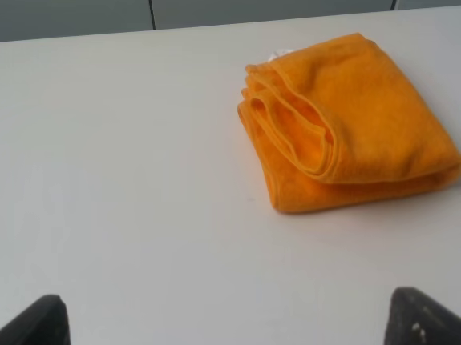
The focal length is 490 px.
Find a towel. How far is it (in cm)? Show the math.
Position in the image: (349, 120)
Edge pixels: (257, 154), (424, 102)
Size in the image = sqrt((424 - 257)**2 + (154 - 102)**2) = 175 px
Physical size ~ 16.6 cm
Depth = focal length * physical size / size in the image = 490 * 16.6 / 175 = 46.5 cm
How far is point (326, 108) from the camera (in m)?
0.462
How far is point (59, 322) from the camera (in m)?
0.104
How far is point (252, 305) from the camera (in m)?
0.404
